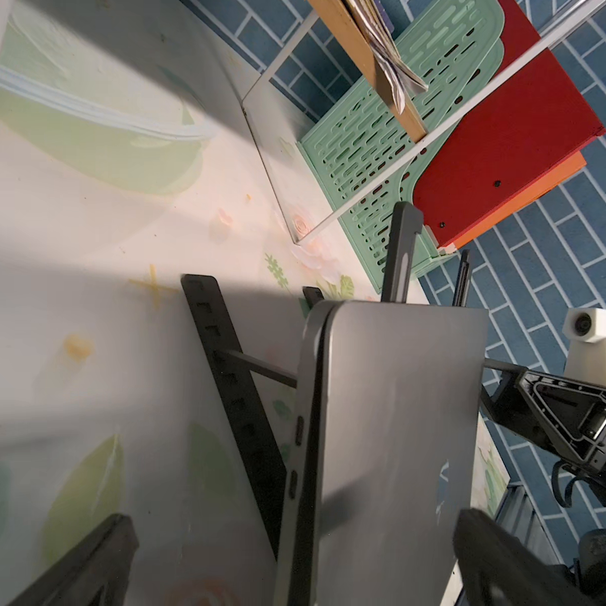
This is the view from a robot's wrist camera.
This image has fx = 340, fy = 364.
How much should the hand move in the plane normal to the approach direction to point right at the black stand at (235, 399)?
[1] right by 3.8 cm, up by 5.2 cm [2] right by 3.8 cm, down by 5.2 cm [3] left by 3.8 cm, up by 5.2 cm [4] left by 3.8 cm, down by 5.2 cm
4
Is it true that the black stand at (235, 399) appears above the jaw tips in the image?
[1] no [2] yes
2
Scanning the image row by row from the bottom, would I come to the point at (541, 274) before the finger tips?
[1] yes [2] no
2
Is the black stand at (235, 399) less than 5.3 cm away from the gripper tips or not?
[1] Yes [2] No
2
